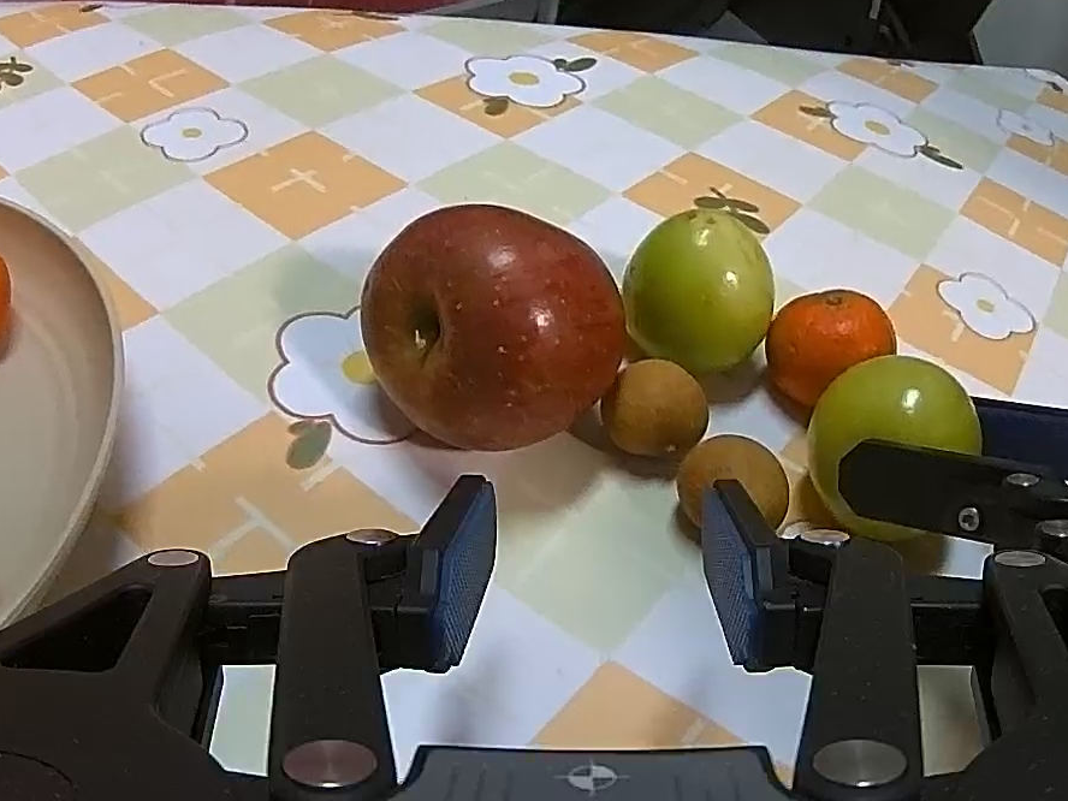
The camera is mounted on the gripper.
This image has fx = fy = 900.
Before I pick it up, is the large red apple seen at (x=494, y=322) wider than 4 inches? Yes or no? No.
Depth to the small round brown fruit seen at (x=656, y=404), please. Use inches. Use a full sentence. Along the camera's viewing axis, the small round brown fruit seen at (x=656, y=404) is 9 inches out.
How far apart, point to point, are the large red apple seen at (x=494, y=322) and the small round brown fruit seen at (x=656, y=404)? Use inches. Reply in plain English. Straight-line distance, the large red apple seen at (x=494, y=322) to the small round brown fruit seen at (x=656, y=404): 2 inches.
